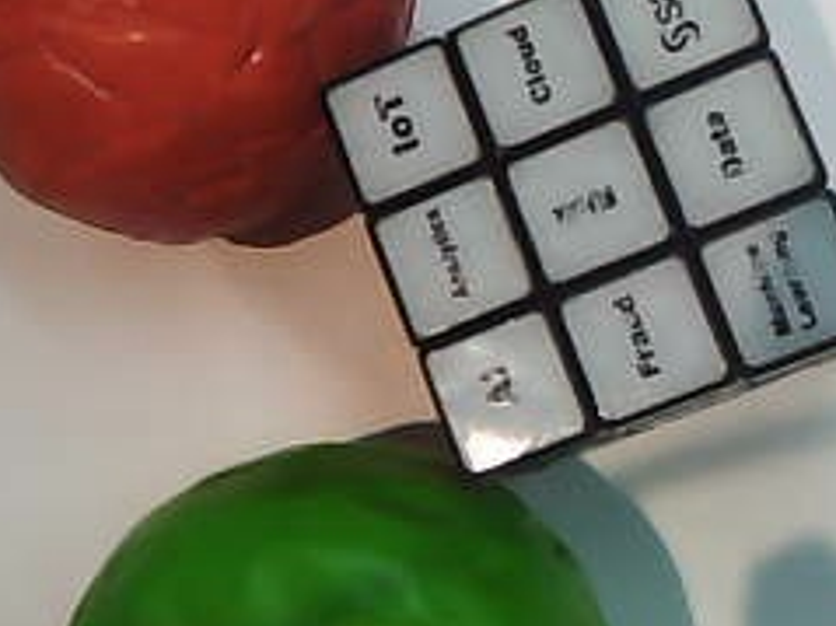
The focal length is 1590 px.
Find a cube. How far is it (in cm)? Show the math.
Pixel: (620, 246)
Edge pixels: (394, 293), (803, 120)
Apparent span = √((803 − 394)² + (293 − 120)²) = 444 px
Actual span ≈ 5.6 cm
Depth = focal length × actual span / apparent span = 1590 × 5.6 / 444 = 20.1 cm
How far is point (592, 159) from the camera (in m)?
0.201
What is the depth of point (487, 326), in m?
0.204
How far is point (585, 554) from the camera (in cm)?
25.8
